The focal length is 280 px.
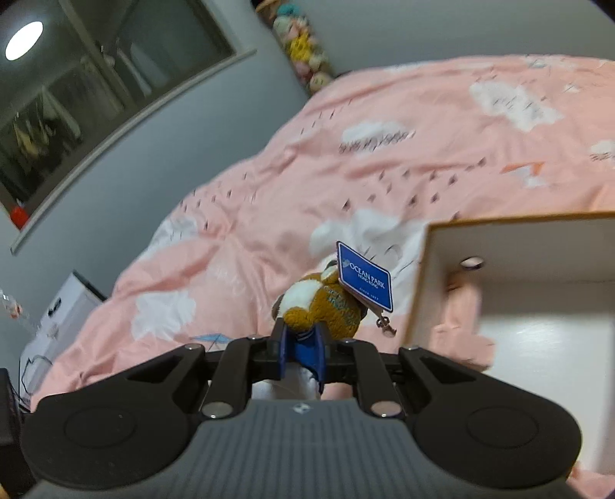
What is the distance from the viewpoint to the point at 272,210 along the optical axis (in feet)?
1.584

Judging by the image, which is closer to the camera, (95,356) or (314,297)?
(314,297)

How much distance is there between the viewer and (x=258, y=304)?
37.9 centimetres

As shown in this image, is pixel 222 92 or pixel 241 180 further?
pixel 222 92

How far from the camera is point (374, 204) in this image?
410 mm

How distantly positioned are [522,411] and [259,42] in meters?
2.200

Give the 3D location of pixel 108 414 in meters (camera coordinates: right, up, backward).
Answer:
(-0.041, -0.033, -0.044)

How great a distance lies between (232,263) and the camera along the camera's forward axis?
0.399 meters

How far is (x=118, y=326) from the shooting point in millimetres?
352

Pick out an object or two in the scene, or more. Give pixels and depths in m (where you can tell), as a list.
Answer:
- window [96, 88]
- quilt [384, 161]: 0.484 m
- orange box [519, 307]: 0.230 m
- plush animal [327, 303]

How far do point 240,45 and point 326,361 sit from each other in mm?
2057

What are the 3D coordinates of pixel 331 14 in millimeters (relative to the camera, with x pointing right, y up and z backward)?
(199, 1648, -1414)

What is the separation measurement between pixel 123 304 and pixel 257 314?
8.91 inches

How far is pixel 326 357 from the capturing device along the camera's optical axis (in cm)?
9.2

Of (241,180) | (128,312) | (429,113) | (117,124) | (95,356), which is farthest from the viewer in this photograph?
(117,124)

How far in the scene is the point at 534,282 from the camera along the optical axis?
0.229 metres

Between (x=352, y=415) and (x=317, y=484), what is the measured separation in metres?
0.021

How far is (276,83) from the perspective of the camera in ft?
5.739
